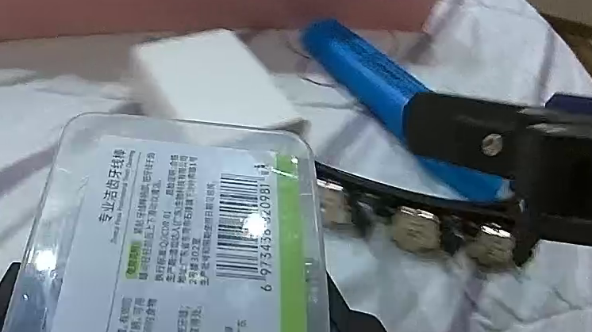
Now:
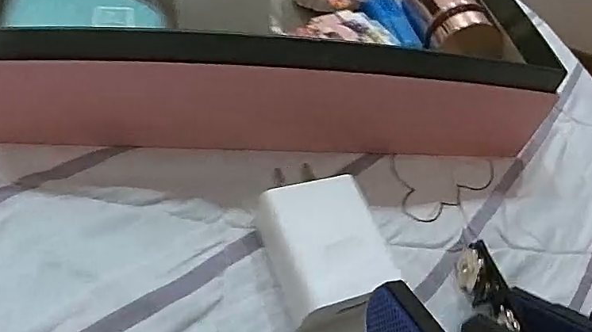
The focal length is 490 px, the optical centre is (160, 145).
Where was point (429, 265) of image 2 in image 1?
[340, 122]
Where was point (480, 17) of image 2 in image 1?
out of view
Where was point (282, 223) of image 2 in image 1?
[154, 74]
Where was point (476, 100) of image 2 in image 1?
out of view
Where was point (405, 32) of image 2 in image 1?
out of view
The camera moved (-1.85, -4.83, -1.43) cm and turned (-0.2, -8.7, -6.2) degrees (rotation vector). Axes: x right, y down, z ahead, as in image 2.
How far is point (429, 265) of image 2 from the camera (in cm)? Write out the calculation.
Match in image 1: (340, 122)
Lens distortion: too large to triangulate
Depth: about 17.1 cm
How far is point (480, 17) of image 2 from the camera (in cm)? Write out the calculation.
Match in image 1: out of view, so can't triangulate
Depth: about 20.9 cm
